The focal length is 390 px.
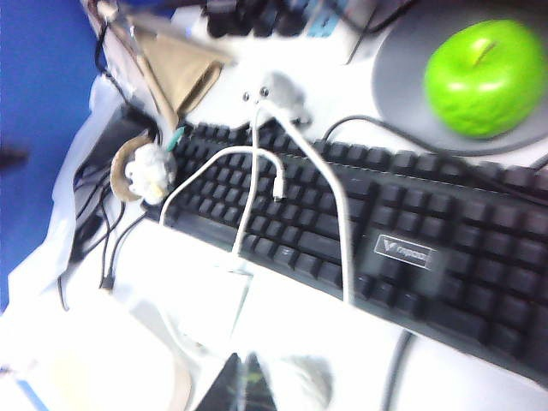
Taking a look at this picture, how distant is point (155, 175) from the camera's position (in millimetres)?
419

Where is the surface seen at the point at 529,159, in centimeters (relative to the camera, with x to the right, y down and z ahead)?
(19.3, -3.4, 30.2)

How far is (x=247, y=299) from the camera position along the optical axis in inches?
14.97

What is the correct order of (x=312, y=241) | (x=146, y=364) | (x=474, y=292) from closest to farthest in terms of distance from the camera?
1. (x=474, y=292)
2. (x=312, y=241)
3. (x=146, y=364)

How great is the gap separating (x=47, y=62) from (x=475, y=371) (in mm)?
642

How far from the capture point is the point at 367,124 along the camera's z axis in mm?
393

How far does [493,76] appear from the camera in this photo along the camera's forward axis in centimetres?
25.8

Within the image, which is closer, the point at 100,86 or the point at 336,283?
the point at 336,283

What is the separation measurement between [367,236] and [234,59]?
346 millimetres

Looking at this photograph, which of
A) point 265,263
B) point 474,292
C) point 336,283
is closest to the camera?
point 474,292

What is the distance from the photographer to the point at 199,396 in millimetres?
366

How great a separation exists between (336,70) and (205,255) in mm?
256

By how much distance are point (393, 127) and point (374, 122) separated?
2.0 cm

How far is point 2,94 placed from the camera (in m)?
0.532

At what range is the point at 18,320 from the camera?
1.854 ft

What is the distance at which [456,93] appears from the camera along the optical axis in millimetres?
271

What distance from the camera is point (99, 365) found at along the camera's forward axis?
443mm

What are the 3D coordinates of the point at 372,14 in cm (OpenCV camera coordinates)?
(10.6, -21.6, 44.4)

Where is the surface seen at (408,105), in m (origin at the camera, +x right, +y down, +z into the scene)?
(0.121, -0.091, 0.363)

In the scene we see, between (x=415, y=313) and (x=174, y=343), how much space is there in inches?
9.92

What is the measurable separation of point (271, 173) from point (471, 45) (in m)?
0.194

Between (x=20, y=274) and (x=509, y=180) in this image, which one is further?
(x=20, y=274)

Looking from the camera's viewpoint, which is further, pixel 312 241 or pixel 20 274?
pixel 20 274
